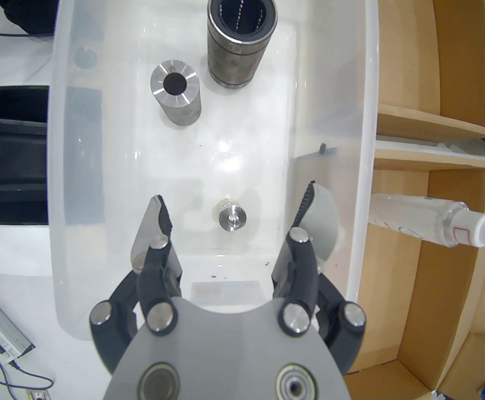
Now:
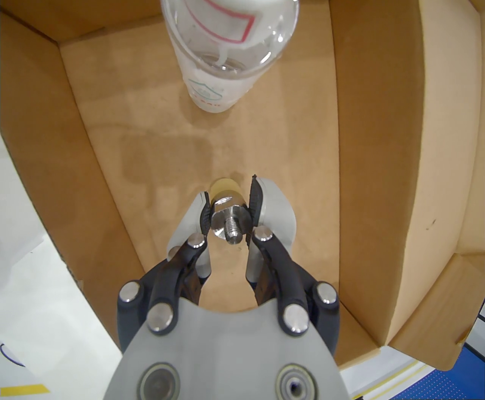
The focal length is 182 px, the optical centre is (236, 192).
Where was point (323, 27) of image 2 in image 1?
[425, 185]
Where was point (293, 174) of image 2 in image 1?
[395, 264]
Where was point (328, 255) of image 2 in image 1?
[400, 322]
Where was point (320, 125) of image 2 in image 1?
[414, 237]
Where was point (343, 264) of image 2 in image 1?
[408, 330]
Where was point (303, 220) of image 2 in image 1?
[392, 295]
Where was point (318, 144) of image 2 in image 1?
[411, 248]
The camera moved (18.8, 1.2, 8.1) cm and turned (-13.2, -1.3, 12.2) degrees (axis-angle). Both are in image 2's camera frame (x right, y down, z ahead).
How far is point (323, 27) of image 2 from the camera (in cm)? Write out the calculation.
In image 1: (425, 185)
Lens distortion: too large to triangulate
Depth by eye: about 13.1 cm
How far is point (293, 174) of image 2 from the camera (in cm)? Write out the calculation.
In image 1: (395, 264)
Lens distortion: too large to triangulate
Depth by eye: about 16.3 cm
